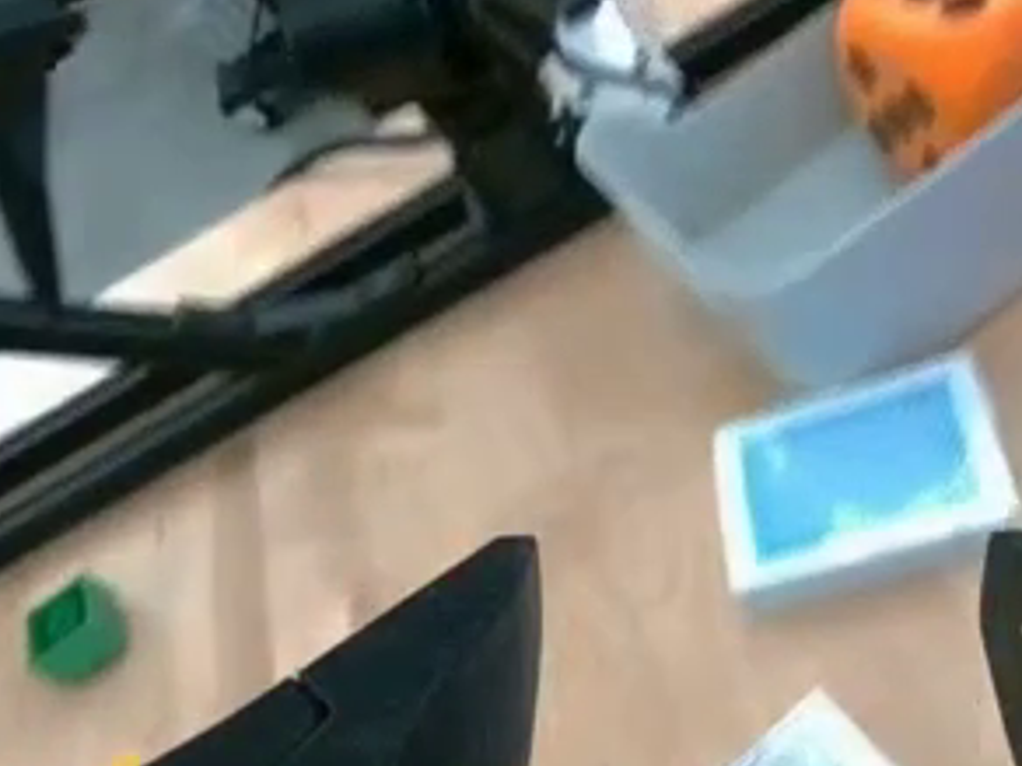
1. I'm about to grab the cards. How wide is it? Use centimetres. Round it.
9 cm.
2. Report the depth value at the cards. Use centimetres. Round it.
36 cm.
